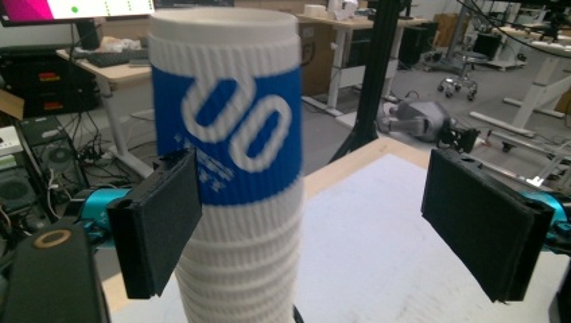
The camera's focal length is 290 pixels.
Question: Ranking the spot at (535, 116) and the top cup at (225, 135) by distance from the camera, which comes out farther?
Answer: The spot at (535, 116)

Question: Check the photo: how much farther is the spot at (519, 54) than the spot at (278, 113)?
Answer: Approx. 4.30 m

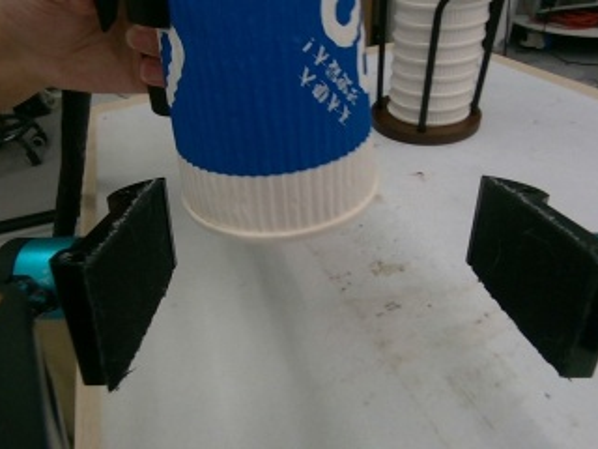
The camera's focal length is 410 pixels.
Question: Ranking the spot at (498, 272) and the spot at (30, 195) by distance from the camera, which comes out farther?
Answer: The spot at (30, 195)

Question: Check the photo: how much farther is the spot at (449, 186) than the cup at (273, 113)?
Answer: Approx. 0.22 m

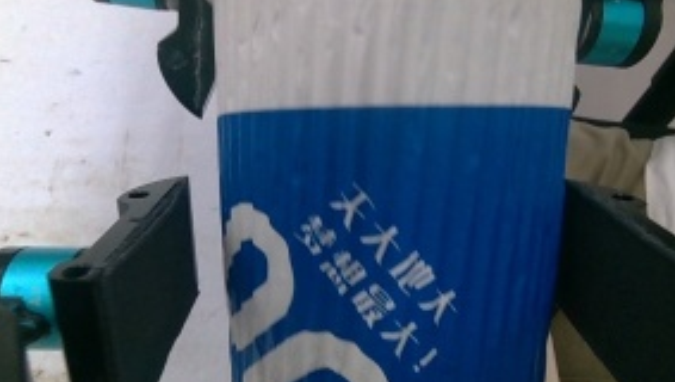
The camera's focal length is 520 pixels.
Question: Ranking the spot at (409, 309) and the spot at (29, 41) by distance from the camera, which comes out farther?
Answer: The spot at (29, 41)

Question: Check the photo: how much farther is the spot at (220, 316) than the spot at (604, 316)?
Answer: Approx. 0.11 m

